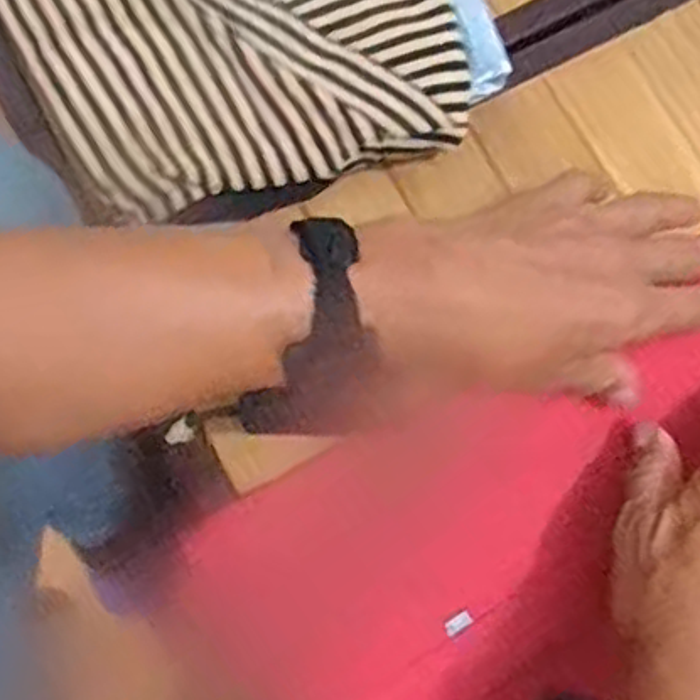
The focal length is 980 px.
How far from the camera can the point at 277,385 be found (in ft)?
1.21

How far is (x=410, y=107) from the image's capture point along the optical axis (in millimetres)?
497

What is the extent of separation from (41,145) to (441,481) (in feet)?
0.89

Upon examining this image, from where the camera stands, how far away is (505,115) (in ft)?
1.76

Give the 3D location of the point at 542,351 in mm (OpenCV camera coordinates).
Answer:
(77, 1, 399)

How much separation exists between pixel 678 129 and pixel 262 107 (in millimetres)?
231

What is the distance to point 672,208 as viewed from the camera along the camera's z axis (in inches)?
18.47

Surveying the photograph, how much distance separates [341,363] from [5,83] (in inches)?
10.57

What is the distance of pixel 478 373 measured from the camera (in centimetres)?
38.9

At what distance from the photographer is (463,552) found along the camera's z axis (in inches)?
19.12

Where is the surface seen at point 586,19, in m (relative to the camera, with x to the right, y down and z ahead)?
(0.130, -0.184, 0.551)

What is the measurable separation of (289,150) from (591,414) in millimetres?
200

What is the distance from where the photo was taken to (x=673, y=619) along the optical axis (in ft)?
1.24

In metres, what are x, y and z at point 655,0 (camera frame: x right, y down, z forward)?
(0.168, -0.194, 0.555)

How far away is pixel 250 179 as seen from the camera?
0.48 metres

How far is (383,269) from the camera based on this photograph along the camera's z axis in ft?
1.20

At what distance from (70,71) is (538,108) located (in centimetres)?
25.1
